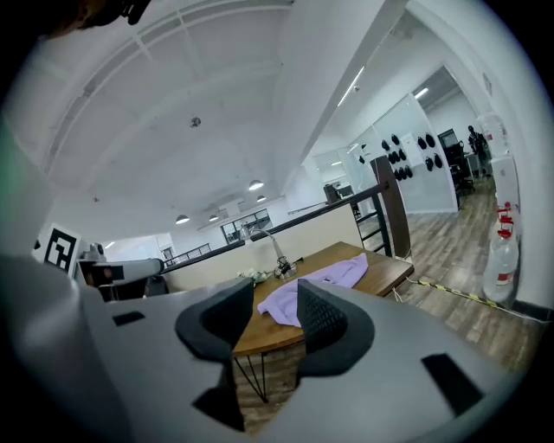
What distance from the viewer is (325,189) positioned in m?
2.56

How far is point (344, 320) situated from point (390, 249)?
62.37 inches

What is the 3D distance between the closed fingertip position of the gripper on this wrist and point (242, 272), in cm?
81.3

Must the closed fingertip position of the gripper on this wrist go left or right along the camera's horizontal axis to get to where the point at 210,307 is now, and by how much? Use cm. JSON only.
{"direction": "left", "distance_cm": 2.8}

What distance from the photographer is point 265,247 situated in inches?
36.55

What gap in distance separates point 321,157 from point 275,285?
4.02 metres

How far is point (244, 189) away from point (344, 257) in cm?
489.2

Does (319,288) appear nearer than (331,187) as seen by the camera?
Yes

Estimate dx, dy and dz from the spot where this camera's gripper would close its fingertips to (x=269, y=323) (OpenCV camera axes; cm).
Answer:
(-1.7, 35.4, 30.7)

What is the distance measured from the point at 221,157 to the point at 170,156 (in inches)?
56.69

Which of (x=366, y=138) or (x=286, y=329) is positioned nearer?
(x=286, y=329)

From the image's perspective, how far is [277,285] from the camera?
701 mm

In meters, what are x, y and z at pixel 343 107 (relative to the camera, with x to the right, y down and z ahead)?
(1.830, -2.953, 2.700)

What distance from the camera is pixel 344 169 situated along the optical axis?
3.68m

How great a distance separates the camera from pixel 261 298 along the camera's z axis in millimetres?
609

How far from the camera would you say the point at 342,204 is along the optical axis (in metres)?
0.99

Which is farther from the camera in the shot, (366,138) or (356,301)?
(366,138)

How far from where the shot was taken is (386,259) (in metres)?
0.48

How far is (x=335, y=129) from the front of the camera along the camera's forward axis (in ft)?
11.27

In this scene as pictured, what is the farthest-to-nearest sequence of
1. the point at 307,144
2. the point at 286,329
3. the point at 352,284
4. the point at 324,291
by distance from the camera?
the point at 307,144 > the point at 352,284 > the point at 286,329 > the point at 324,291

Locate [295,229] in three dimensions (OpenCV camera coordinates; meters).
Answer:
(0.144, 0.100, 0.945)

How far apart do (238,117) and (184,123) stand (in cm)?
122.0

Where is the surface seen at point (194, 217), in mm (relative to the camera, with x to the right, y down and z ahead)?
(-3384, 62, 4897)

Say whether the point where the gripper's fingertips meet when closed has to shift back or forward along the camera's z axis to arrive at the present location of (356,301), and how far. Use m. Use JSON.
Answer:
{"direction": "back", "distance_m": 0.045}

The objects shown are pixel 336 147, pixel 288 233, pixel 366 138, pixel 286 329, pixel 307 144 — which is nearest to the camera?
pixel 286 329

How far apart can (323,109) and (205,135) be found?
2.74 m

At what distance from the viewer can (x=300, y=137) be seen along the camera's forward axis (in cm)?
238.1
